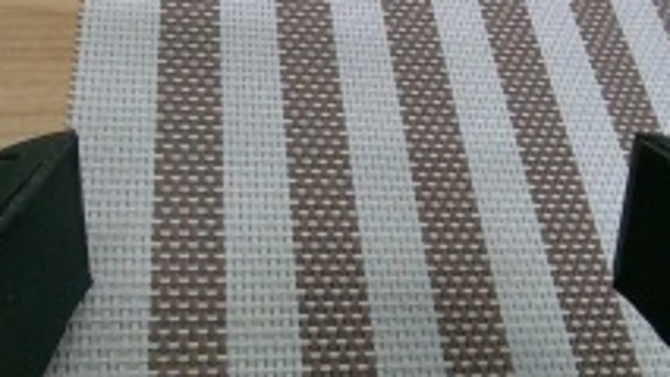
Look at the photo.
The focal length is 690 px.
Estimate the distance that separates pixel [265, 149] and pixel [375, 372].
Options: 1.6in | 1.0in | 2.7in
1.6in
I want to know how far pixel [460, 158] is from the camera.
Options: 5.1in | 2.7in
5.1in
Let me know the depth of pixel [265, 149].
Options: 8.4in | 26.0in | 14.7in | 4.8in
4.8in
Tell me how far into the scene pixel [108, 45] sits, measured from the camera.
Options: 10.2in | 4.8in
4.8in
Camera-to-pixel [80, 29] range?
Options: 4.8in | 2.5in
4.8in
